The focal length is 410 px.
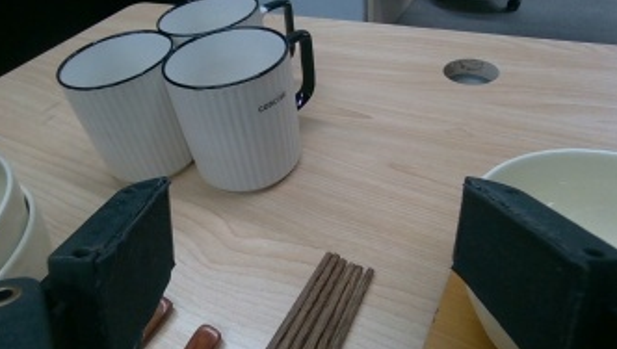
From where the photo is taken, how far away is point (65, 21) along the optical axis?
1341 mm

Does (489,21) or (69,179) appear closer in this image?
(69,179)

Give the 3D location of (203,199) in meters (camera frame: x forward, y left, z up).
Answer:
(0.304, 0.080, -0.019)

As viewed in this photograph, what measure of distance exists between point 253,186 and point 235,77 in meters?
0.09

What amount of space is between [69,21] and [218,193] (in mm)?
1409

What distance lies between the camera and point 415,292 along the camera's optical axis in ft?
0.77

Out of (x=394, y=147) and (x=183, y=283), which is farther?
(x=394, y=147)

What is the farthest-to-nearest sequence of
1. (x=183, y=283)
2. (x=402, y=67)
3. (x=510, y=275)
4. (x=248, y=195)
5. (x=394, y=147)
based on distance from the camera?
(x=402, y=67)
(x=394, y=147)
(x=248, y=195)
(x=183, y=283)
(x=510, y=275)

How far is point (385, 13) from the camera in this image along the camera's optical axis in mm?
1687

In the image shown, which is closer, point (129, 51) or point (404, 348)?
point (404, 348)

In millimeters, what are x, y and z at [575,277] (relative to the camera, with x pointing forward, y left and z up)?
(67, -42, -16)

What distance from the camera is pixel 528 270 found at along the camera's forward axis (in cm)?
7.7

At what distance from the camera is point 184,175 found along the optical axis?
327 millimetres

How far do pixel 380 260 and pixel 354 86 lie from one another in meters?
0.20

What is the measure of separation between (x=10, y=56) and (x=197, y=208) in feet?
4.36

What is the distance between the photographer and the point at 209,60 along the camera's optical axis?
0.30 metres

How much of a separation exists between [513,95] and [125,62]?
33.4 centimetres

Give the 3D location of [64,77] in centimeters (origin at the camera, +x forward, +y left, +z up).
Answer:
(27.7, 17.6, 7.0)

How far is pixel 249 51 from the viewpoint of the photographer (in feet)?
0.98

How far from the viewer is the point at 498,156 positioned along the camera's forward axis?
310 millimetres

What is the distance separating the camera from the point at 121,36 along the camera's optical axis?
0.32m

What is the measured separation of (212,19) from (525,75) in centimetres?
29.1

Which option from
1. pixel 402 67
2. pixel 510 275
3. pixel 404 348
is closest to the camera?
pixel 510 275
